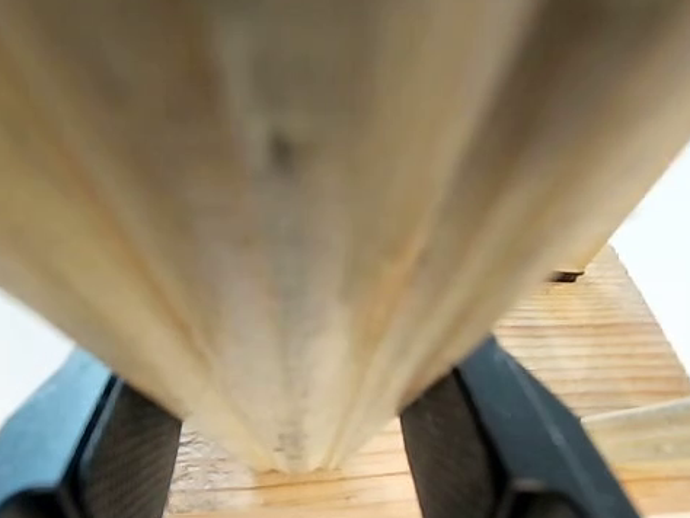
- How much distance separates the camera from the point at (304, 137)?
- Roughly 3.9 cm.
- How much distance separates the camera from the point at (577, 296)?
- Roughly 23.3 cm.
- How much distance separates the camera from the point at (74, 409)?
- Roughly 5.8 cm.
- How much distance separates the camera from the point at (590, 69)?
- Roughly 4.2 cm.
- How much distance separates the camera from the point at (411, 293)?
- Roughly 5.4 cm.
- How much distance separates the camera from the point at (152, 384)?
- Roughly 6.6 cm.
